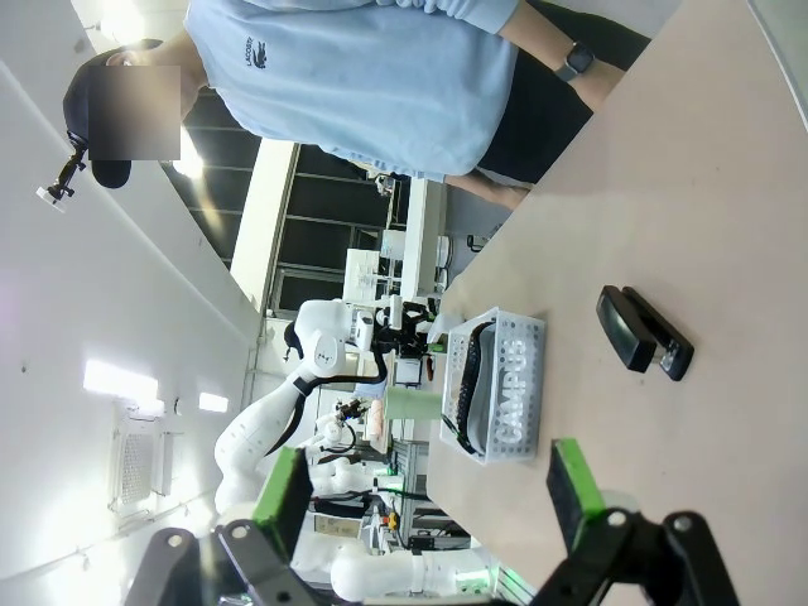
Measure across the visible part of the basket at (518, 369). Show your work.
Real size ≈ 20.5 cm
Opposite edges: (486, 464), (500, 309)
Size in pixels = √((500 − 486)² + (464 − 309)²) = 156 px
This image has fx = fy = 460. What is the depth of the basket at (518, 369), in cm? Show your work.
Depth = focal length × real size / size in pixels = 460 × 20.5 / 156 = 60.4 cm
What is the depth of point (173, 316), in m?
3.34
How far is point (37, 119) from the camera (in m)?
1.53
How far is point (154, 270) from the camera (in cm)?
295.4
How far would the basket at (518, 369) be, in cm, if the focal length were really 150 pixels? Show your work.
Depth = focal length × real size / size in pixels = 150 × 20.5 / 156 = 19.7 cm
